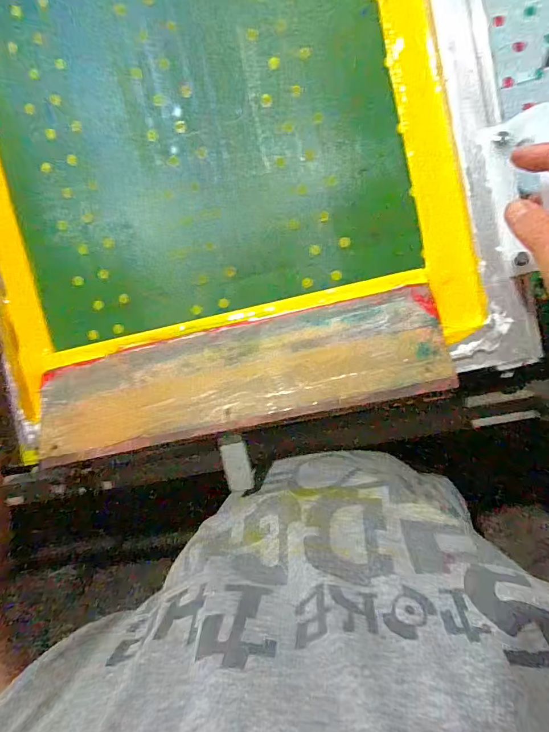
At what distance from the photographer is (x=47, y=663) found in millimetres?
279

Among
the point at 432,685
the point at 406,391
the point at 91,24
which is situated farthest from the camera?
the point at 91,24

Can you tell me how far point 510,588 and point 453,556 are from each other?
0.131 ft

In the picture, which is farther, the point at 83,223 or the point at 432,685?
the point at 83,223

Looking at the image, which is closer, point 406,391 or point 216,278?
point 406,391

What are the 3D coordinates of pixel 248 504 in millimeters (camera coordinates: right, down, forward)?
(-25, 134, 415)

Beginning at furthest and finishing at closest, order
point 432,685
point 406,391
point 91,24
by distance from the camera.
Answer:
point 91,24 → point 406,391 → point 432,685

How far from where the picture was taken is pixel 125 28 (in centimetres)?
40.3

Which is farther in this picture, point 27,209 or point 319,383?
point 27,209

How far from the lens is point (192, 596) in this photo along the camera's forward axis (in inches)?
11.72

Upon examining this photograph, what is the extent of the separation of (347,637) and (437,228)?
0.331 meters

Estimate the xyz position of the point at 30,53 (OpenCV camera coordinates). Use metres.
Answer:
(-0.236, -0.302, 0.416)

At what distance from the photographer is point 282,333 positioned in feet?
1.296

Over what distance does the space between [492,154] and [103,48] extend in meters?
0.369

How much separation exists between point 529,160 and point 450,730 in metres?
0.339

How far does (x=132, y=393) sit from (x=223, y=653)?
23.5 centimetres

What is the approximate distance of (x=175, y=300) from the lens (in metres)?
0.436

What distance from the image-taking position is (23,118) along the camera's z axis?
42.3cm

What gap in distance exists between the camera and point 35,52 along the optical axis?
41.5 centimetres

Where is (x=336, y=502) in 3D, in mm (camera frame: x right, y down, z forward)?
(53, 117, 368)

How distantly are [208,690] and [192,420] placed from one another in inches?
8.08

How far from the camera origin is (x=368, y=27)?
0.380 m

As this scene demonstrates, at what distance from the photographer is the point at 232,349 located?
0.399 metres
